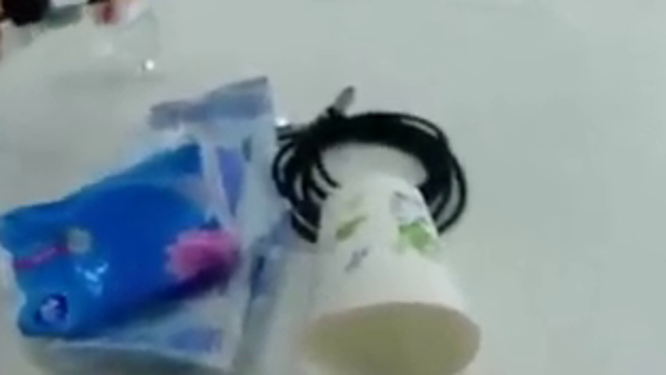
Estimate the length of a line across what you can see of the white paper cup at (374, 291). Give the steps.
Real span ~ 5.2 cm
Edges: (310, 319), (443, 262)
Span in the image = sqrt((443 - 310)**2 + (319 - 262)**2) = 145 px
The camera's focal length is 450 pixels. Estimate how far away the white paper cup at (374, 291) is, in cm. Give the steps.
Depth = focal length * real span / span in the image = 450 * 5.2 / 145 = 16.1 cm
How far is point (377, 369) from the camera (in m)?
0.167
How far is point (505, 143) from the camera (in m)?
0.279
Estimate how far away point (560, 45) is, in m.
0.357
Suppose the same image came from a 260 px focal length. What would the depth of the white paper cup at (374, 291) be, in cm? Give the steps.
Depth = focal length * real span / span in the image = 260 * 5.2 / 145 = 9.3 cm
